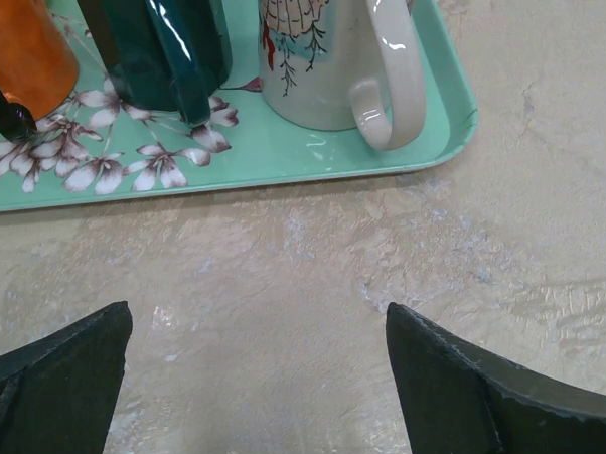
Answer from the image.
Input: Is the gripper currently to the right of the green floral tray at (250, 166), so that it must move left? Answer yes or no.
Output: yes
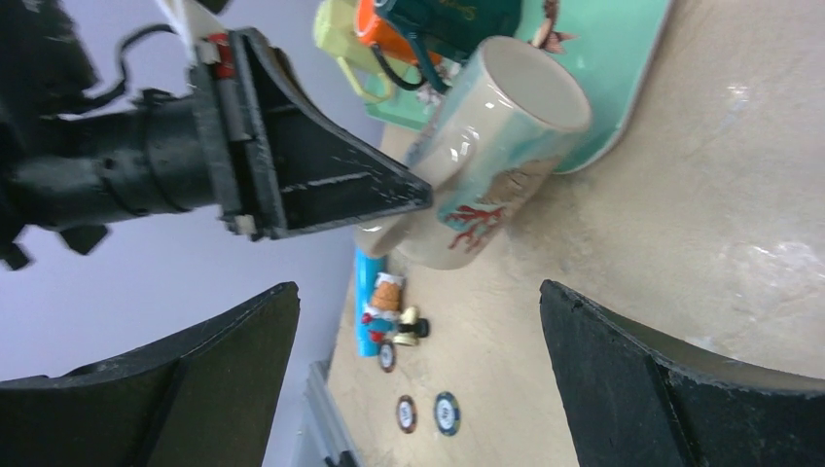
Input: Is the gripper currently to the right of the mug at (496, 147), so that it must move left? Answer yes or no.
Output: no
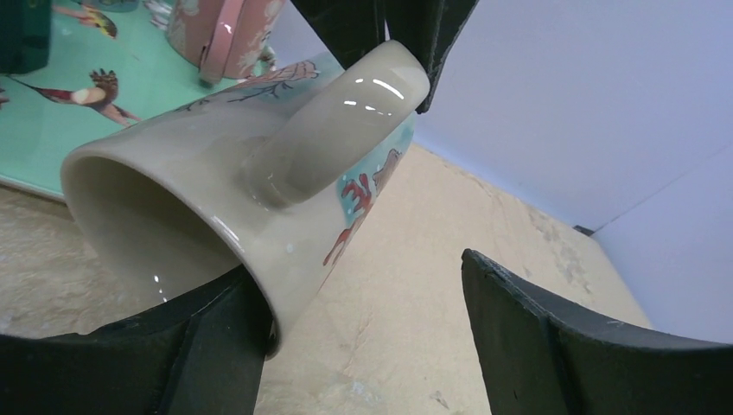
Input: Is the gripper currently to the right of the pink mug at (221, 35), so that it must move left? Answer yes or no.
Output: yes
